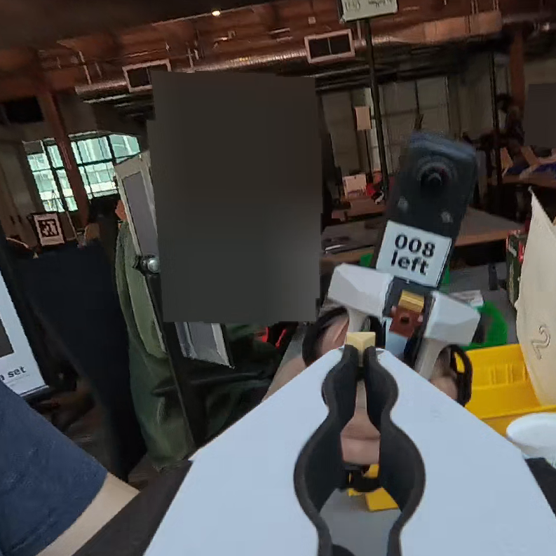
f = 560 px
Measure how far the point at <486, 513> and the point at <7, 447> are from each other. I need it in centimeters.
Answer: About 40.8 cm
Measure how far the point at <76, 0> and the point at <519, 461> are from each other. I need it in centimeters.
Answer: About 591.7 cm
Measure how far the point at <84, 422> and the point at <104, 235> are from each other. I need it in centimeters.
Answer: About 120.5 cm
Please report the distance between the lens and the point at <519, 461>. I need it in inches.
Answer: About 3.3 in
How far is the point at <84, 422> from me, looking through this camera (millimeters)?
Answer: About 3174 mm
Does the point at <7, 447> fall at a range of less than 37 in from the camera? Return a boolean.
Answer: True
